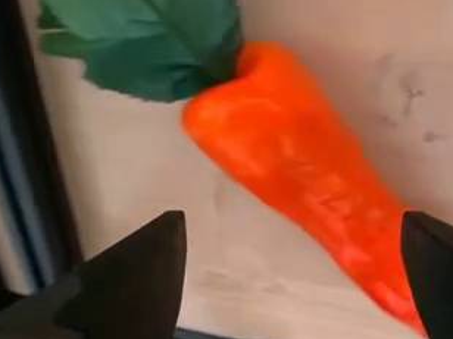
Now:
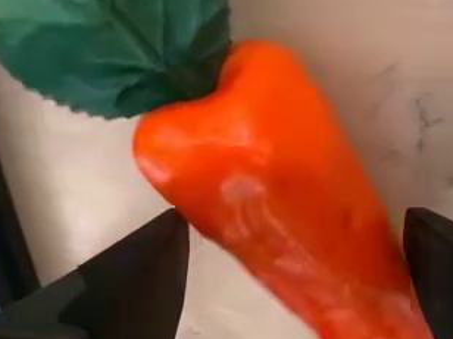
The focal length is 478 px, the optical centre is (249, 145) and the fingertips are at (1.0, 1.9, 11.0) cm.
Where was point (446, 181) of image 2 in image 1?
[425, 137]
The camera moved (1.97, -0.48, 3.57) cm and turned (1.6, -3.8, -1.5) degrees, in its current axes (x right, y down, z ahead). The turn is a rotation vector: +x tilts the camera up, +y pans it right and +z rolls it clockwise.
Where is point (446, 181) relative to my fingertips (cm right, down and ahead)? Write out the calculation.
Match in image 1: (425, 137)
Lens distortion: small
Corrected for the turn = (425, 137) rotated by (-1.6, 3.8, 1.5) degrees = (462, 155)
Shift in y = 155 - 181 = -26 px
Pixels from centre = 155 - 145 = 10 px
Depth = (focal length * move down - pixels from centre * move ahead) / shift = (478 * (-0.48) - 10 * 3.57) / (-26) = (-229.44 - 35.7) / (-26) = -265.14 / (-26) = 10.2 cm
Right of the camera = (x - centre x) * depth / focal length = (446 - 249) * 10.2 / 478 = 4.2 cm
Down from the camera = (y - centre y) * depth / focal length = (181 - 145) * 10.2 / 478 = 0.8 cm
Offset = (right, down, depth) - fingertips = (4.2, 0.8, 10.2) - (1.0, 1.9, 11.0) = (3.2, -1.1, -0.8) cm
Is that point where the fingertips would close? maybe
